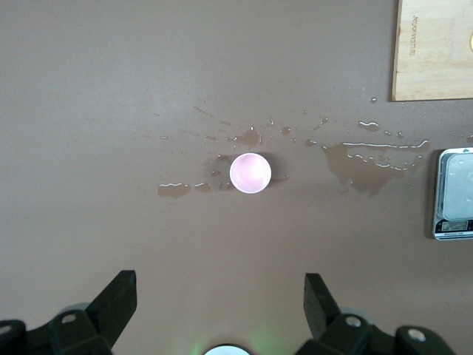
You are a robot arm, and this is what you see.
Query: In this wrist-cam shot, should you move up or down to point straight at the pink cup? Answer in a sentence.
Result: Judging by the wrist camera, the tool tip reaches alignment with the pink cup by moving up.
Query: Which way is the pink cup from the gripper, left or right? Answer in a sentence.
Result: Aligning the TCP with the pink cup requires a shift to the right.
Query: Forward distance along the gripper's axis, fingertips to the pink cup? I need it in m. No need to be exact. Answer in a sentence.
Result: The fingertips would come level with the pink cup after a forward move of 0.41 meters.
